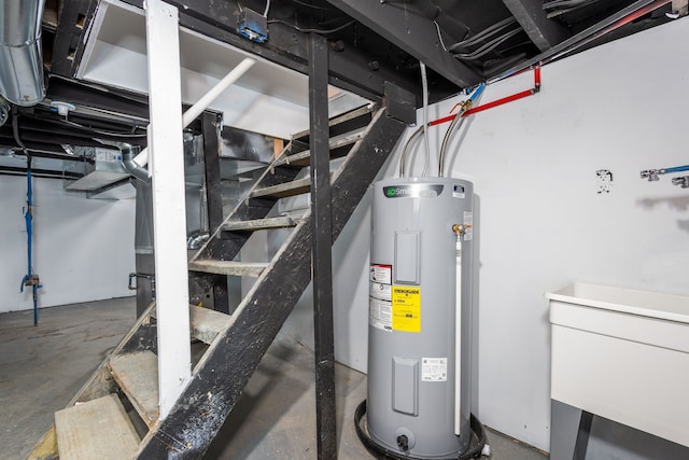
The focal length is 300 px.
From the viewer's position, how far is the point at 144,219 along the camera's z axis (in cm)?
279

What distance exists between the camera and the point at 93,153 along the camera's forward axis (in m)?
3.19

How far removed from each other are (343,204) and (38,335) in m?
4.19

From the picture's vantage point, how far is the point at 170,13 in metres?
0.98

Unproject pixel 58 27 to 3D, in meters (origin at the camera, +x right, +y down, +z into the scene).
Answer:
(-1.14, -0.81, 1.20)

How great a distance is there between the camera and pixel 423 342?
136 cm

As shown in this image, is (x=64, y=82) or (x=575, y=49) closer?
(x=575, y=49)

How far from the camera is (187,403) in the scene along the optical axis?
992mm

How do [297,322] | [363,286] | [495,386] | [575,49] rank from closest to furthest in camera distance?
[575,49]
[495,386]
[363,286]
[297,322]

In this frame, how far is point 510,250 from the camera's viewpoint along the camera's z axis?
1.55 m

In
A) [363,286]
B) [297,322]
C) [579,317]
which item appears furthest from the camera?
[297,322]

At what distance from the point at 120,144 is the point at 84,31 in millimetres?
1688

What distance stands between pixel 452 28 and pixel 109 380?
2399 mm

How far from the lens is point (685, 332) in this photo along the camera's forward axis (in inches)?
34.6

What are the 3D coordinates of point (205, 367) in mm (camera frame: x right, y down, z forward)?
(-475, 469, 1024)

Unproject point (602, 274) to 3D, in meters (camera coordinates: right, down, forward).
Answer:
(1.09, 0.19, 1.27)

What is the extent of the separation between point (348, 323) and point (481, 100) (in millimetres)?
1815

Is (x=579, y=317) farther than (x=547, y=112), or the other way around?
(x=547, y=112)

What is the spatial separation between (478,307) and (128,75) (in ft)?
7.67

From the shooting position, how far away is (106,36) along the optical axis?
5.07 ft

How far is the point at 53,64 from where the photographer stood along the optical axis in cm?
142

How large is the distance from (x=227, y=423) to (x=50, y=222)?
520 cm

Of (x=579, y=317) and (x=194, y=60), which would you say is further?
(x=194, y=60)
